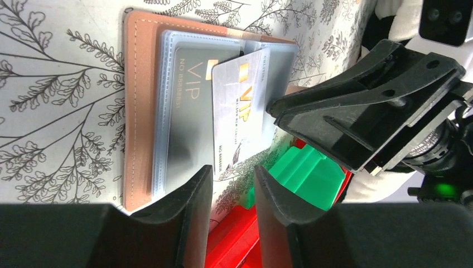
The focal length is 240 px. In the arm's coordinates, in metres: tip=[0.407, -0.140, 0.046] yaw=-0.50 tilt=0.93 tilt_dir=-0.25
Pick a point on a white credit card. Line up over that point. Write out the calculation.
White credit card: pixel (239, 75)
Where the gripper would land: (208, 151)
Error right in the image ~ 0.031 m
Error up in the image ~ 0.044 m
Image right, in the arm's axes = (cos(yaw), sin(yaw)) = (cos(-0.50), sin(-0.50)) = (0.878, -0.479)
Image up, in the arm's axes = (-sin(yaw), cos(yaw)) = (0.479, 0.878)
Move = error right * image right + error up * image up = 0.031 * (0.878, -0.479) + 0.044 * (0.479, 0.878) = (0.048, 0.024) m
Goal = tip + move = (0.407, -0.140) + (0.048, 0.024) = (0.455, -0.116) m
Distance to move = sqrt(0.048**2 + 0.024**2) = 0.054 m
Lined up before moving (within 0.02 m)? 0.054 >= 0.02, so no
